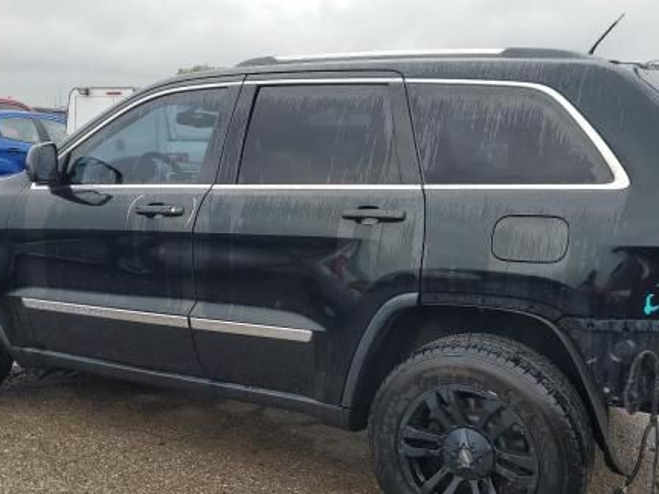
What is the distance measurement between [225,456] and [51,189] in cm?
150

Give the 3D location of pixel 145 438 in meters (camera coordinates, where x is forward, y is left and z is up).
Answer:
(3.82, 0.90, -0.93)

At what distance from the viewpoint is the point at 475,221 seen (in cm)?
272

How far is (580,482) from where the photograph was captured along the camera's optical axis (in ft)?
8.39

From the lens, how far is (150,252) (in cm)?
341

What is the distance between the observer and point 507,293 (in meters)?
2.64

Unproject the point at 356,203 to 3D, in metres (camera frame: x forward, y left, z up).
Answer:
(2.94, -0.10, 0.16)

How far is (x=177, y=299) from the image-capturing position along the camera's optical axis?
3.36 m

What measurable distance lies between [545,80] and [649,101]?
356 millimetres

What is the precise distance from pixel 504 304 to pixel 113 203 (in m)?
1.83

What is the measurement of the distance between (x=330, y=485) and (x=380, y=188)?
1.32m

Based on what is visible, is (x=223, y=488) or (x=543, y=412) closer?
(x=543, y=412)

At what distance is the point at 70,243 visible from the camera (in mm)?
3639

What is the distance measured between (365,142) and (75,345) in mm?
1739

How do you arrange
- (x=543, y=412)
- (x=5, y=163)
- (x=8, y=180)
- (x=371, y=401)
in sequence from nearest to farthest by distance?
(x=543, y=412), (x=371, y=401), (x=8, y=180), (x=5, y=163)

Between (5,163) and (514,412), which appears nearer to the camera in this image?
(514,412)

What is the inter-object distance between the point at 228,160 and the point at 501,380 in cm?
147

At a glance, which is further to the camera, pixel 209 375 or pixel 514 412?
pixel 209 375

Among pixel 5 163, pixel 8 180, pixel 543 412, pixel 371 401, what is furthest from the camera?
pixel 5 163

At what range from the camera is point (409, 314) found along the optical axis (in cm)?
290

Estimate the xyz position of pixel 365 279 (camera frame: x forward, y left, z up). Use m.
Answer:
(2.88, -0.13, -0.12)

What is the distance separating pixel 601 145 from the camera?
261 cm

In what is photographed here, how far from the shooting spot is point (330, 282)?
2957mm
